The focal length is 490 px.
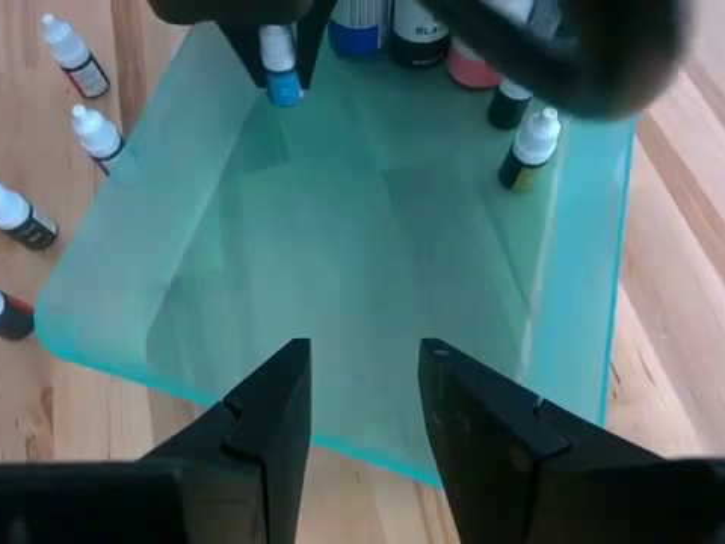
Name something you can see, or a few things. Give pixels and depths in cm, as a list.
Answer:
- small bottle (527, 145): 23.0 cm

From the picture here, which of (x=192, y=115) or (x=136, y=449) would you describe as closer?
(x=136, y=449)

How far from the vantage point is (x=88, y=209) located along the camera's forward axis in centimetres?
24.9

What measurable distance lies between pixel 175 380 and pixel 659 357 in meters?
0.216

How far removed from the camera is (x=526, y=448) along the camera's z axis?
63 millimetres

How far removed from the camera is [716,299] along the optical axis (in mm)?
237

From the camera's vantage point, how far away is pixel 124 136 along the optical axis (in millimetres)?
268

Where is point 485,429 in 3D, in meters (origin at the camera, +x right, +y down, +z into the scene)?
(0.018, 0.023, 0.073)

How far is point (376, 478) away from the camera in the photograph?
0.206m

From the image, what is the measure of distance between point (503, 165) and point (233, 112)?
0.150 meters

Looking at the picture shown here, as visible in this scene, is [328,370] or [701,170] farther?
[701,170]

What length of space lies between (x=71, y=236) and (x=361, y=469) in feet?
0.613

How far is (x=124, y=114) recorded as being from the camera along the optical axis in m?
0.273

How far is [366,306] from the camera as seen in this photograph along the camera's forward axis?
233 mm

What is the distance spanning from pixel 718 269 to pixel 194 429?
260mm

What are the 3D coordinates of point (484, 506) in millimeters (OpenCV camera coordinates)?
(18, 35, 75)

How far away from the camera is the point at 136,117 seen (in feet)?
0.896

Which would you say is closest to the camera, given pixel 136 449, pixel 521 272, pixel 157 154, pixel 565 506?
pixel 565 506
